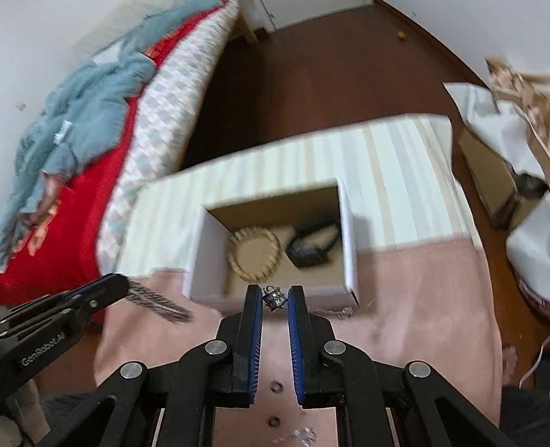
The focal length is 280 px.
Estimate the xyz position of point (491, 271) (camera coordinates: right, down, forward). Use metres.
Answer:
(0.584, 0.131, 0.567)

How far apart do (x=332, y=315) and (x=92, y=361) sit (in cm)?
122.0

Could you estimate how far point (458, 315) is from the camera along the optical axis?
0.757 feet

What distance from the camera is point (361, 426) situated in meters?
0.04

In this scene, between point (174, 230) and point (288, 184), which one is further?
point (174, 230)

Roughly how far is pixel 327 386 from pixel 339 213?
0.907 ft

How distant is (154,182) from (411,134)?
0.50 m

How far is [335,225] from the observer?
33.0cm

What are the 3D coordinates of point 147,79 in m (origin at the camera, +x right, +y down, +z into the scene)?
(-0.457, -0.514, 0.814)

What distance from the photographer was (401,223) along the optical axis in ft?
1.01

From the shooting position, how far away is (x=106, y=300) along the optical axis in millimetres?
166

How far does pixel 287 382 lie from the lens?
267mm

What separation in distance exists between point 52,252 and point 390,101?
129.5 centimetres

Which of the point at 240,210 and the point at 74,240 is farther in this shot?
the point at 74,240

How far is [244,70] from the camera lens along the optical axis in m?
1.63

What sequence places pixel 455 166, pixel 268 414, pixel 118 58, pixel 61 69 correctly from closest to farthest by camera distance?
1. pixel 268 414
2. pixel 455 166
3. pixel 118 58
4. pixel 61 69

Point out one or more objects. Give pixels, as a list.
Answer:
- heavy link bracelet (160, 302)

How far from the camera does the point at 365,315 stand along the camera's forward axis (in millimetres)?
274
